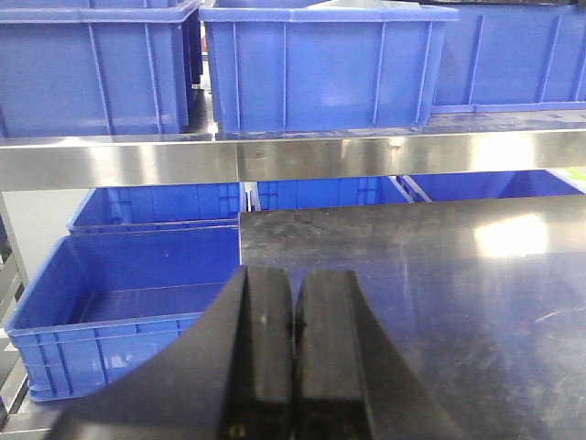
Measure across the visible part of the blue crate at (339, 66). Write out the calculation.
Actual size ≈ 31.9 cm
Opposite edges: (210, 66), (438, 66)
Apparent size = 438 - 210 = 228 px
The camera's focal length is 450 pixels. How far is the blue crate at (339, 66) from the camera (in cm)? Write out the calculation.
Distance = focal length · actual size / apparent size = 450 · 31.9 / 228 = 63.0 cm
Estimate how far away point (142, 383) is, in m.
0.068
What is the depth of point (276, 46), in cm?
60.1
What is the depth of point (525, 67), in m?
0.763
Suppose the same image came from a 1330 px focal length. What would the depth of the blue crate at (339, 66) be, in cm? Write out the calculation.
Distance = focal length · actual size / apparent size = 1330 · 31.9 / 228 = 186.1 cm
